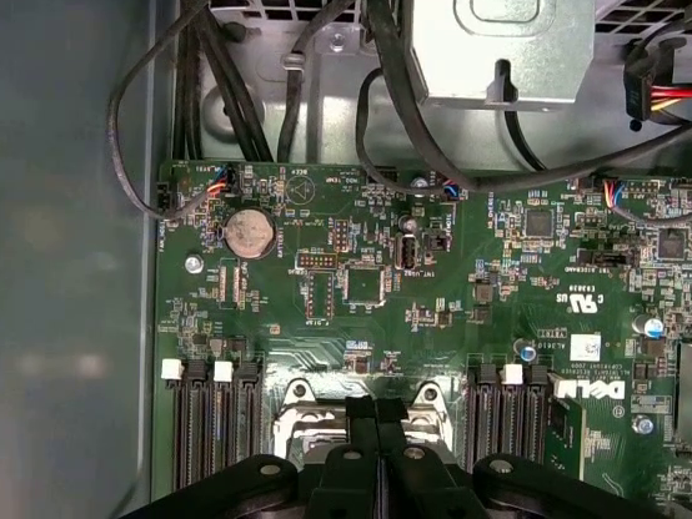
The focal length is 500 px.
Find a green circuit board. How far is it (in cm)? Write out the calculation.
Location: (349, 285)
Edges: (156, 328), (677, 346)
Apparent span = √((677 - 156)² + (346 - 328)²) = 521 px
Physical span ≈ 22.5 cm
Distance from the camera = focal length · physical span / apparent span = 500 · 22.5 / 521 = 21.6 cm
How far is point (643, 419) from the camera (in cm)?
21.0
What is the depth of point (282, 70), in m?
0.227
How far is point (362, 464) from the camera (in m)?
0.106
